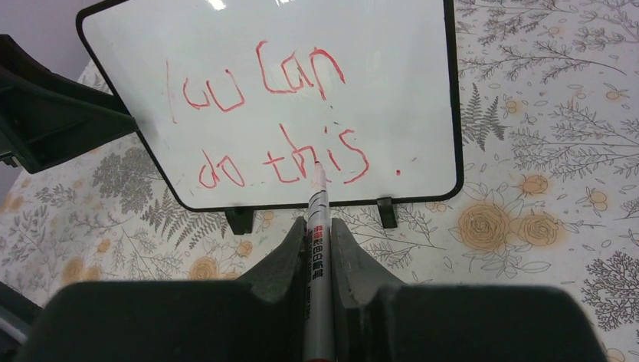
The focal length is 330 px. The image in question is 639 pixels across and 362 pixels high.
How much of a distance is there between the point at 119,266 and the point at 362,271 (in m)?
0.426

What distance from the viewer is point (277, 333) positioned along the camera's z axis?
0.052 meters

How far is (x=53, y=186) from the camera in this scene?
52.9 cm

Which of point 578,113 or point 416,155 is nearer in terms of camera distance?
point 416,155

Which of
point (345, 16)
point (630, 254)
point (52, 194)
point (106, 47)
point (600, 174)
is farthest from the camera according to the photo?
point (52, 194)

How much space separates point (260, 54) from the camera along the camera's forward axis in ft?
0.817

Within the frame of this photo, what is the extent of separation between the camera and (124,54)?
283 millimetres

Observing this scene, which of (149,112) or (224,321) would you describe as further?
(149,112)

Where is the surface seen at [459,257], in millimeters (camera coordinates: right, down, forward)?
(119, 65, 279)

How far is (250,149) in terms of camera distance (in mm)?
302

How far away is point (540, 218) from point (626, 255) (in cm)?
5.8

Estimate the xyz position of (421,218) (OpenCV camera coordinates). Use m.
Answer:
(0.094, 0.035, 0.303)

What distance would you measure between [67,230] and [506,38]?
61.4 centimetres

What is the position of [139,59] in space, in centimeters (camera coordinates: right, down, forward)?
(-15.3, -10.3, 28.2)

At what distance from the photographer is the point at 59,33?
639mm

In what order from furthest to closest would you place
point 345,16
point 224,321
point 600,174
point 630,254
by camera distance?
point 600,174, point 630,254, point 345,16, point 224,321

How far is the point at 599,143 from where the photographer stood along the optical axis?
0.273 metres

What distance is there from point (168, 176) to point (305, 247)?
291 mm

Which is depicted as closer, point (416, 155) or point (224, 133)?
point (416, 155)

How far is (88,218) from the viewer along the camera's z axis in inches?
18.45

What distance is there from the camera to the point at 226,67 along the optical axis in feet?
0.865

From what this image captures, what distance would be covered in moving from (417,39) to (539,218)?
0.586 feet

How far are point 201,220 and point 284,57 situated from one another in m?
0.234
